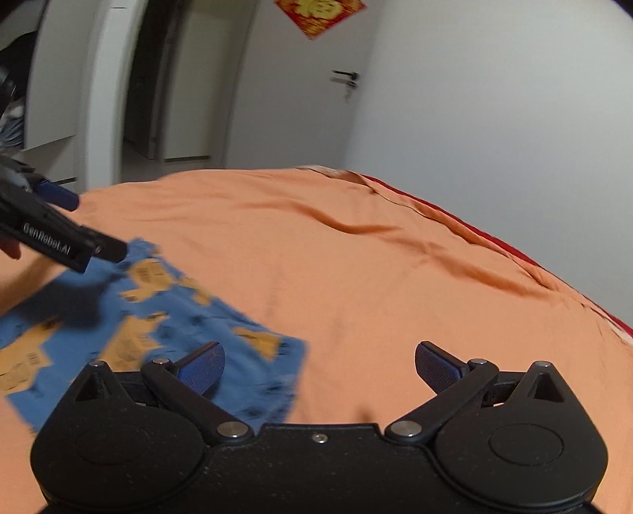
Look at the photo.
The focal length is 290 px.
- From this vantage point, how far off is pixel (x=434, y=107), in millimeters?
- The depth is 1353 mm.
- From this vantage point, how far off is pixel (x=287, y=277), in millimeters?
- The depth is 313 mm.
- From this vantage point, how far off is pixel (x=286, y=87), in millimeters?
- The depth is 1624 mm.
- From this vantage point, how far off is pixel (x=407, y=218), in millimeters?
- The depth is 584 mm.
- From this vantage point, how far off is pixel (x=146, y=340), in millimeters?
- The depth is 170 mm.
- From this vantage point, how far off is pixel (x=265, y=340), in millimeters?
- The depth is 205 mm.
